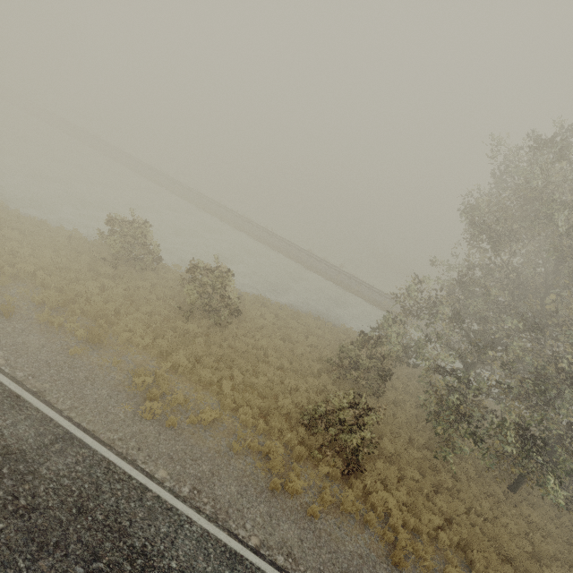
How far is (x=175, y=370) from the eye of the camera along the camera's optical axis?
1132 cm

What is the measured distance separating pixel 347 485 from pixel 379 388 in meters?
5.80

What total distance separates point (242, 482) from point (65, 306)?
9.67 meters

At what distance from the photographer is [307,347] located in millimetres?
16672

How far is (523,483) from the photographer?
43.7 ft

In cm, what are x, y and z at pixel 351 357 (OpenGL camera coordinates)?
(340, -373, -1500)

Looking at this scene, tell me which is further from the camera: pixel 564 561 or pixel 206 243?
pixel 206 243

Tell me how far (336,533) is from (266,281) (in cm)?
1821

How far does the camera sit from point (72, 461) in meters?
6.97

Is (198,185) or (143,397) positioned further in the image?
(198,185)

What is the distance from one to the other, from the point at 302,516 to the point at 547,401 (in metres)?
9.39

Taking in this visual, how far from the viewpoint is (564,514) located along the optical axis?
44.4ft

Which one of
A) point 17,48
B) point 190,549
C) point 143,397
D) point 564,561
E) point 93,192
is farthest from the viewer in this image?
point 17,48

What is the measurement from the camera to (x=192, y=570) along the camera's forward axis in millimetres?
6184

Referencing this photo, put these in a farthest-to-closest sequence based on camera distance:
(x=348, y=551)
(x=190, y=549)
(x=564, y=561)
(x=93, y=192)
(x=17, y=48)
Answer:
(x=17, y=48)
(x=93, y=192)
(x=564, y=561)
(x=348, y=551)
(x=190, y=549)

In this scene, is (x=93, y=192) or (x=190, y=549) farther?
(x=93, y=192)

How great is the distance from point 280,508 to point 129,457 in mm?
4520

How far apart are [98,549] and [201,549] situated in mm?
2138

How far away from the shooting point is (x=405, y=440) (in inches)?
517

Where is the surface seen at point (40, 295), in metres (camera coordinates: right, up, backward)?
(-9.64, -0.37, -11.23)

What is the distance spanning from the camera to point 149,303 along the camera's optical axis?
13.7m
